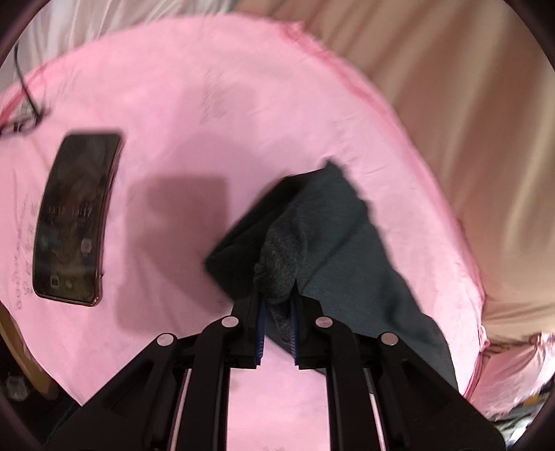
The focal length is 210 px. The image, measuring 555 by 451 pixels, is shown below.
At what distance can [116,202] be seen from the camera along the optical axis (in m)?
0.149

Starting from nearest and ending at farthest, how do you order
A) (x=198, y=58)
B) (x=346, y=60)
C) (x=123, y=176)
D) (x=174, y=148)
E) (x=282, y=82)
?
1. (x=123, y=176)
2. (x=174, y=148)
3. (x=198, y=58)
4. (x=282, y=82)
5. (x=346, y=60)

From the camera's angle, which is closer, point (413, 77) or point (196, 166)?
point (196, 166)

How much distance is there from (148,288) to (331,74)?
20.65 inches

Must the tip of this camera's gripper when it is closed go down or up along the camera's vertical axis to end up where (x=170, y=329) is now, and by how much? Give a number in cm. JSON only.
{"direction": "down", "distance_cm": 4.7}

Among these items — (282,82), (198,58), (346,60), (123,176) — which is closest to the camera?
(123,176)

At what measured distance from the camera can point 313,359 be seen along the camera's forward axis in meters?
0.066

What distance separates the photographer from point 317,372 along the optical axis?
0.627 feet

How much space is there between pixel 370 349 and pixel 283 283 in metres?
0.053

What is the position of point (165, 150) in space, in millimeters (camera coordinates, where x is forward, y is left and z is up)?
(184, 112, 77)

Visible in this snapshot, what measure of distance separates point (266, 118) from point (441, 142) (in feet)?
1.274

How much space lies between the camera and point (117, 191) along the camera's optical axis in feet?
0.494

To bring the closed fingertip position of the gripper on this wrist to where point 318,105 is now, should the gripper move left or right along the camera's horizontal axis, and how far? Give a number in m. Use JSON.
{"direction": "right", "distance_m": 0.074}

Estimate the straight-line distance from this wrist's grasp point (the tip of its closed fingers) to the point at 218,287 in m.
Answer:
0.068

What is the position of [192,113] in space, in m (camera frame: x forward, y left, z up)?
(0.210, 0.098, 0.132)

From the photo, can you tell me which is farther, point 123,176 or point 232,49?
point 232,49

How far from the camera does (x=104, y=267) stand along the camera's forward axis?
131mm

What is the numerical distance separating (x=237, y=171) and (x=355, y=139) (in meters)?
0.249

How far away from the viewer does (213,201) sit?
19.4cm

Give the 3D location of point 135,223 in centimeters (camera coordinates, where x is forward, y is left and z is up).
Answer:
(15.3, 12.0, 0.4)

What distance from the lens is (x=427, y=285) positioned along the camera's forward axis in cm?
34.3

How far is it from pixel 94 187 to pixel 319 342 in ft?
0.660

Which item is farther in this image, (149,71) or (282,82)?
(282,82)

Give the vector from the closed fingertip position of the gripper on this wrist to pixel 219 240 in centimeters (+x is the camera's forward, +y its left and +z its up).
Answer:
(5.5, 5.1, 2.3)

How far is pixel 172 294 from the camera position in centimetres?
15.3

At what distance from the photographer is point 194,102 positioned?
0.710 ft

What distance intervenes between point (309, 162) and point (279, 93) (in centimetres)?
13.4
